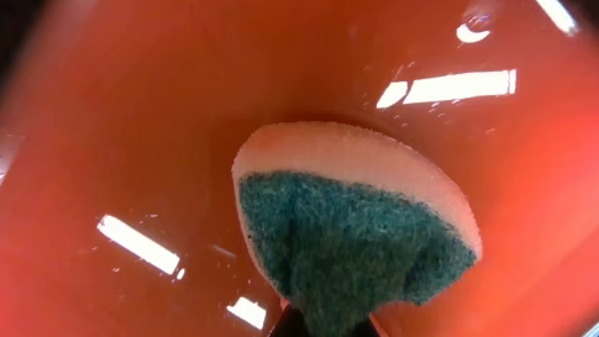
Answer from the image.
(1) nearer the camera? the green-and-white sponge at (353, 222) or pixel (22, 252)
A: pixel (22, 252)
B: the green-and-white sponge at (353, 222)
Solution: B
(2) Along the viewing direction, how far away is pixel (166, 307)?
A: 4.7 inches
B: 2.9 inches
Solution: A
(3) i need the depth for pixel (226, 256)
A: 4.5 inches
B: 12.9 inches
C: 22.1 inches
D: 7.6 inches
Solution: A
